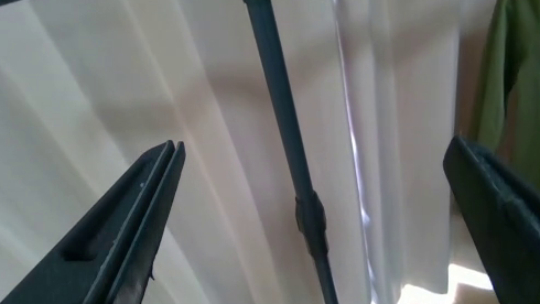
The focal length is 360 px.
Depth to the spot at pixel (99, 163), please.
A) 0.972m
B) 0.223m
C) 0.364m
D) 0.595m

D

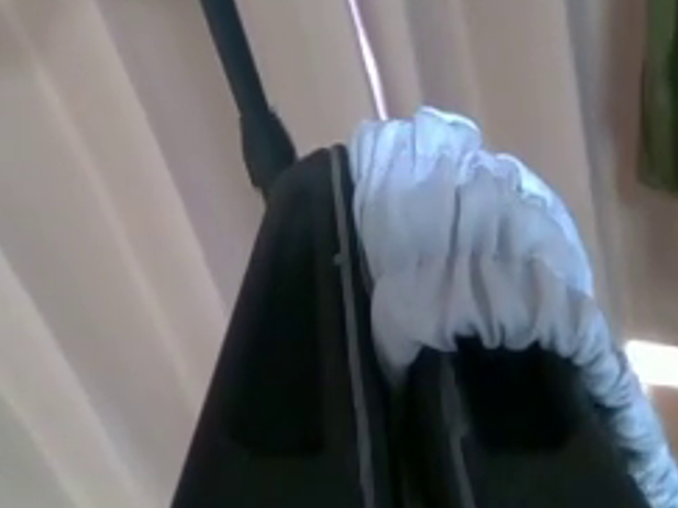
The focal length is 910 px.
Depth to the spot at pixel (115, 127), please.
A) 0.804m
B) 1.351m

A

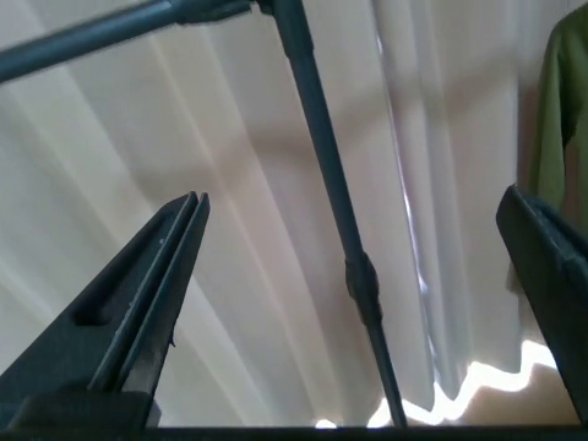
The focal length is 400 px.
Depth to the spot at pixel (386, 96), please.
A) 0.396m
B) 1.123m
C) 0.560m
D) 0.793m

C

